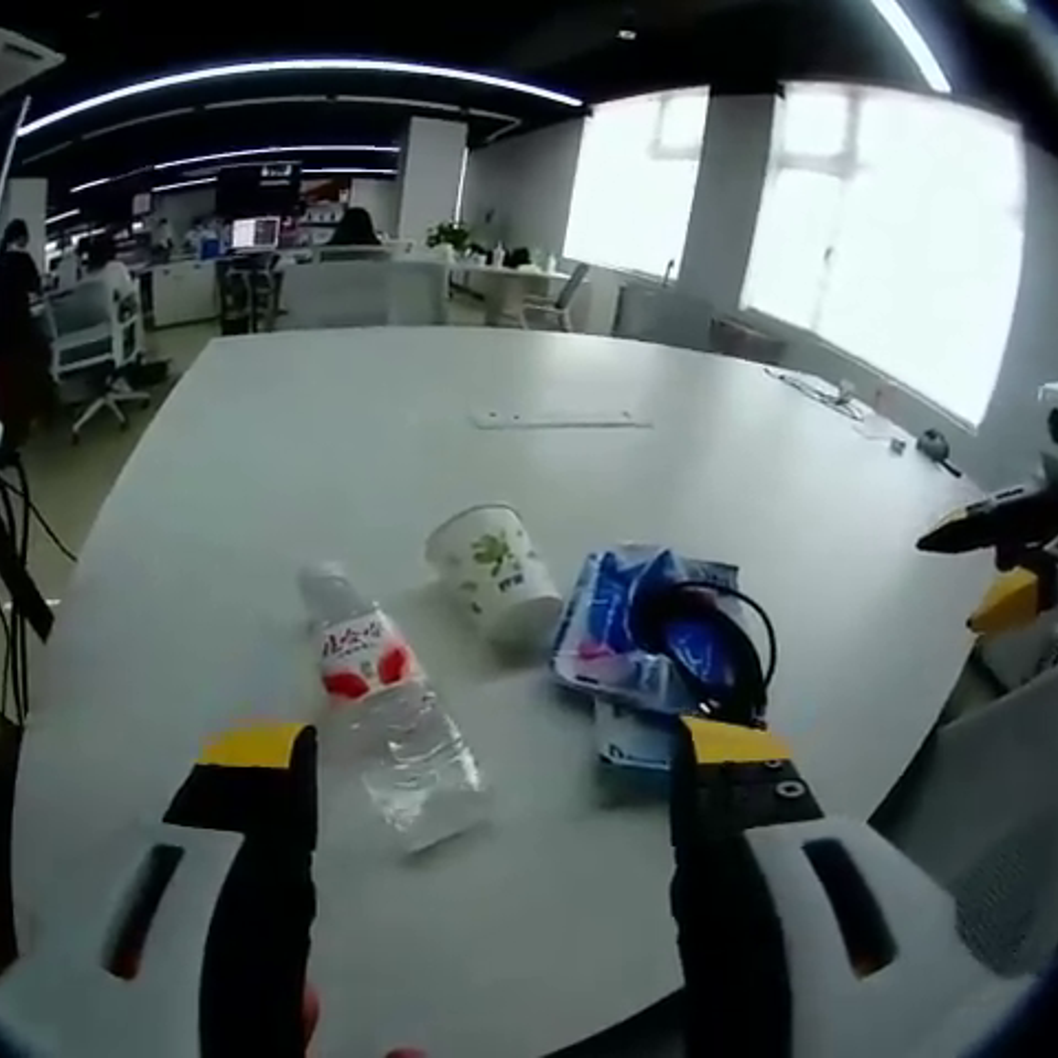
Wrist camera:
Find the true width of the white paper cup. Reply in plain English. 5.5 cm or so.
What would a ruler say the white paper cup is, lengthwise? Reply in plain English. 9.8 cm.
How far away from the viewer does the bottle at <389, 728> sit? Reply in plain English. Roughly 19.2 cm from the viewpoint.
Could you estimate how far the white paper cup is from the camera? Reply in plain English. Depth: 28.5 cm.
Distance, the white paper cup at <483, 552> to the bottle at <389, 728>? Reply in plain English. ~12.7 cm
